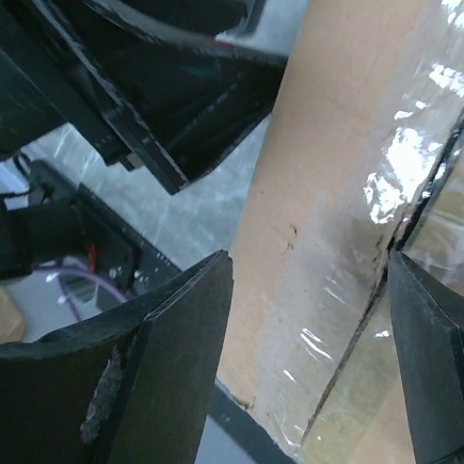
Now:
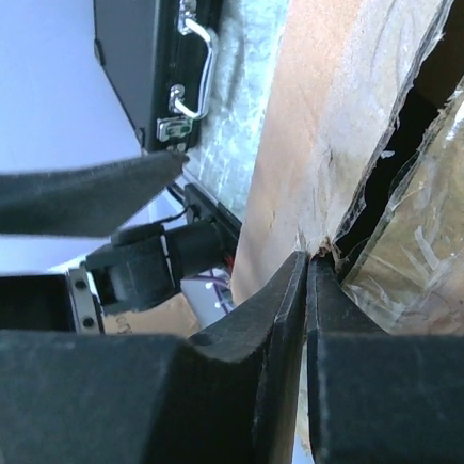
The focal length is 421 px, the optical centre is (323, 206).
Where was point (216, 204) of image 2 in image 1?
[76, 185]
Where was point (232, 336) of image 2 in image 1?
on the gripper
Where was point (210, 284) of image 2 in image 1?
[54, 275]
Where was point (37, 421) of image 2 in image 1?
on the gripper
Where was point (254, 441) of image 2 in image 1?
on the gripper
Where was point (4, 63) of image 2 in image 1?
out of view
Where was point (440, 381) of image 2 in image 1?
on the gripper
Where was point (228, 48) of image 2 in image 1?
hidden
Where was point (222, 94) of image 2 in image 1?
hidden
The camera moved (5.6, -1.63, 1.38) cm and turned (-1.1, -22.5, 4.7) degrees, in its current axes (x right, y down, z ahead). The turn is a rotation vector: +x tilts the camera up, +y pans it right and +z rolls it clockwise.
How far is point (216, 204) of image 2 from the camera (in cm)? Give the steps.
In image 1: (76, 185)
Lens distortion: small
Corrected for the turn = (76, 185) rotated by (1.1, 22.5, -4.7) degrees = (263, 191)
Parallax in x = 263 − 216 = 47 px
Pixels from centre = 263 − 323 = -60 px
Depth = (focal length × move right − pixels from centre × move ahead) ÷ parallax = (421 × 5.6 − (-60) × 1.38) ÷ 47 = (2357.6 − (-82.8)) ÷ 47 = 2440.4 ÷ 47 = 51.9 cm
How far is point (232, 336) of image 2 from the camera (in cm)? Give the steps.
In image 1: it moves with the camera, so can't triangulate
Depth by eye ≈ 7.6 cm
